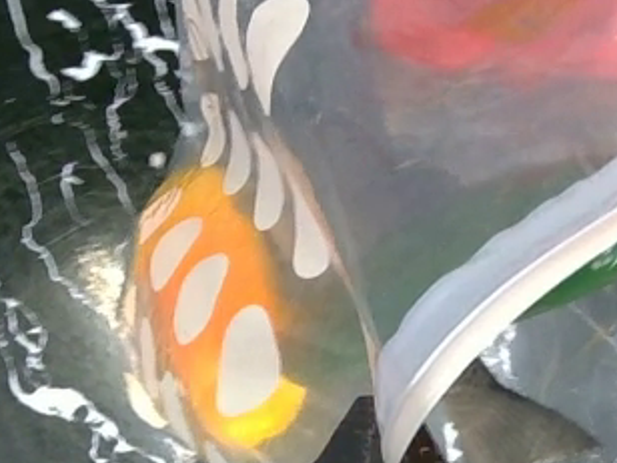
The depth of the surface at (105, 295) is 14.5 inches.
The camera's distance to the surface at (55, 285) comes out to 14.5 inches.
The distance separating the surface at (41, 85) and the surface at (149, 163) is roughly 2.1 inches.
The z-distance from the camera to the surface at (123, 89) is 14.1 inches.
From where the picture was taken, the surface at (425, 453) is about 4.3 inches away.
